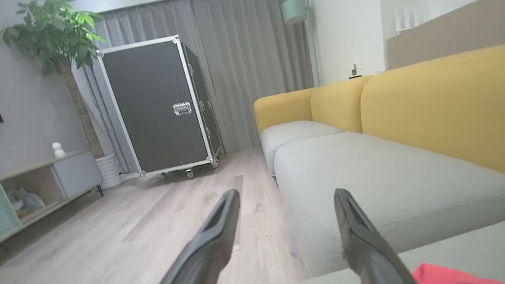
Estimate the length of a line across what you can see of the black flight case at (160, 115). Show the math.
Real size ≈ 116.7 cm
Edge pixels: (140, 42), (176, 171)
Size in the image = √((176 − 140)² + (171 − 42)²) = 134 px
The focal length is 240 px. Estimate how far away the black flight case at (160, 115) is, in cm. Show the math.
Depth = focal length × real size ÷ size in the image = 240 × 116.7 ÷ 134 = 209.0 cm
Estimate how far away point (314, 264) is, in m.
0.61
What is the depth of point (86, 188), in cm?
216.6
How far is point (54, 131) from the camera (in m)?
2.35
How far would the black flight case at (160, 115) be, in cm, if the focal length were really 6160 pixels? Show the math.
Depth = focal length × real size ÷ size in the image = 6160 × 116.7 ÷ 134 = 5364.7 cm
